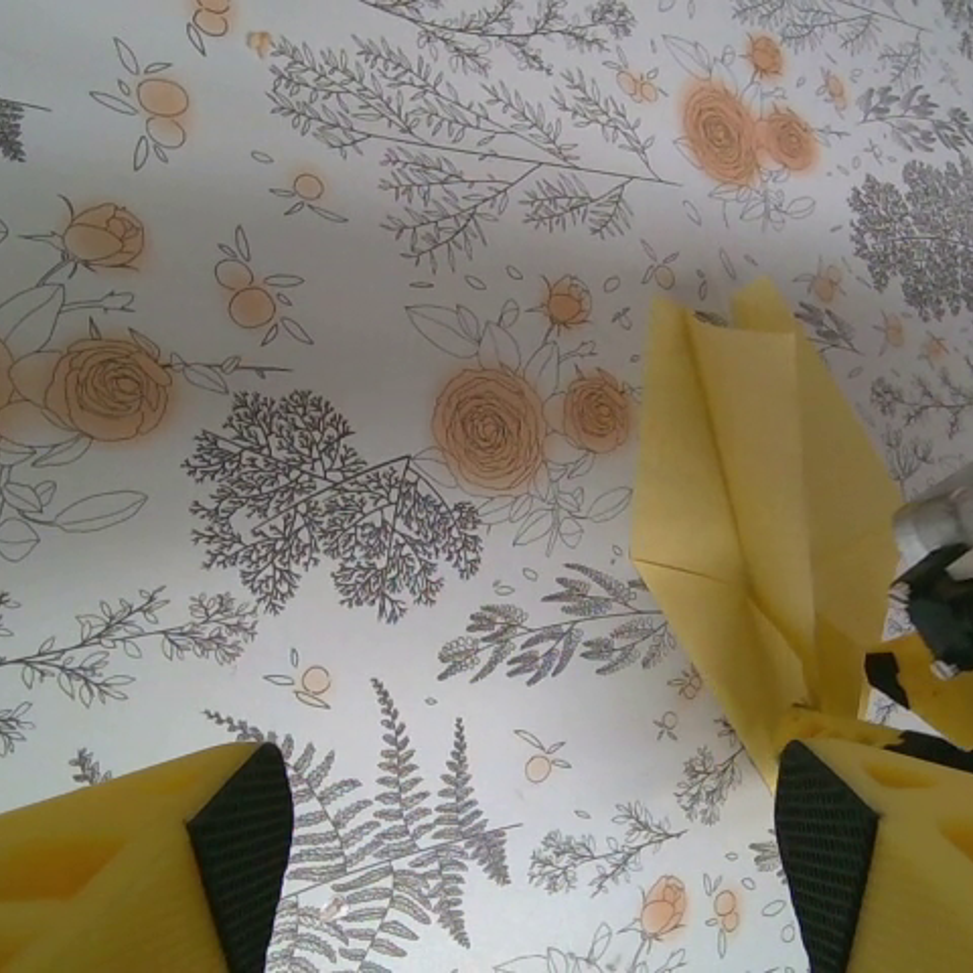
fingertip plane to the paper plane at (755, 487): 0.19 m
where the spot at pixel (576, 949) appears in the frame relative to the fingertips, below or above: Below
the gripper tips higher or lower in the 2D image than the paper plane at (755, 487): Lower
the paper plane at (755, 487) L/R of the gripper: Right
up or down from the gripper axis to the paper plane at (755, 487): Down
